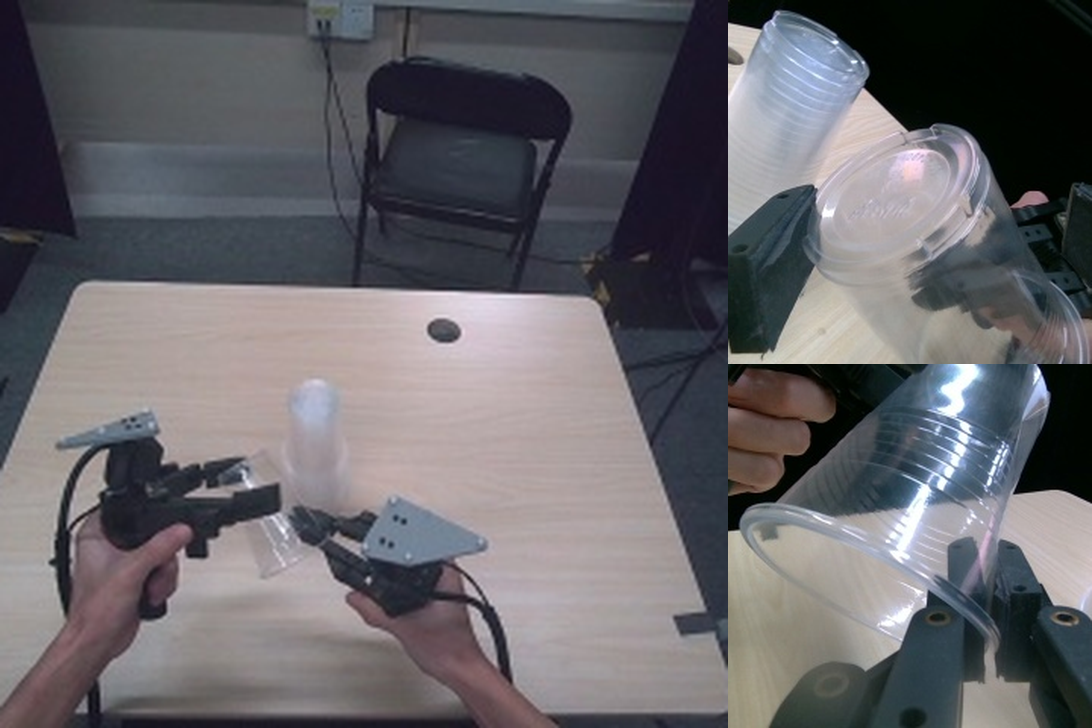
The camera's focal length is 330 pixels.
Relative to the camera, pixel [1009, 627] sits at a depth of 8 cm.
Pixel [788, 672] and pixel [1055, 520] are 42 cm apart.
The depth at pixel [886, 472] is 9 cm.
Along the camera's viewing axis, pixel [788, 672] is 25 cm out.
Ranking pixel [1055, 520] and pixel [1036, 493] by depth, the farther comes out as pixel [1036, 493].
Between pixel [769, 389] and pixel [777, 593], the greater distance from the camera belongs to pixel [777, 593].
The distance from pixel [777, 593] to pixel [1009, 627] is 30 cm.
Straight-line distance, pixel [1036, 493] to pixel [769, 389]: 55 cm.
